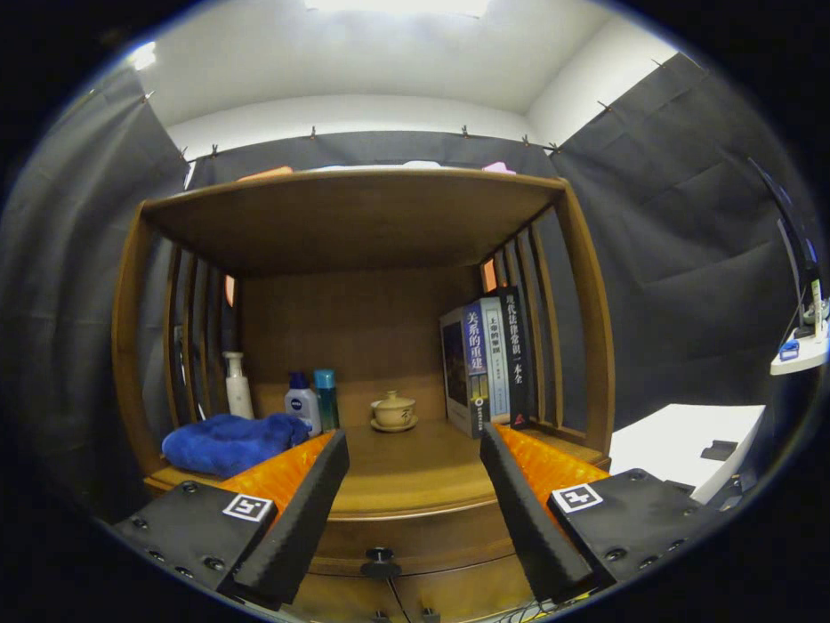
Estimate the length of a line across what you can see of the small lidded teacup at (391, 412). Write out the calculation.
Actual size: about 7.4 cm
Edges: (371, 412), (415, 412)
Size in the image = 415 - 371 = 44 px
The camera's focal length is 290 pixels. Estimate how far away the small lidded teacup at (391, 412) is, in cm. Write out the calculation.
Depth = focal length * actual size / size in the image = 290 * 7.4 / 44 = 48.8 cm
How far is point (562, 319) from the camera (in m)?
0.949
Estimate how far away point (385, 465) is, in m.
0.326
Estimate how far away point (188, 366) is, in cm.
31.8
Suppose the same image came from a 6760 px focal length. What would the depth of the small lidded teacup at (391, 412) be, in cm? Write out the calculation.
Depth = focal length * actual size / size in the image = 6760 * 7.4 / 44 = 1136.9 cm
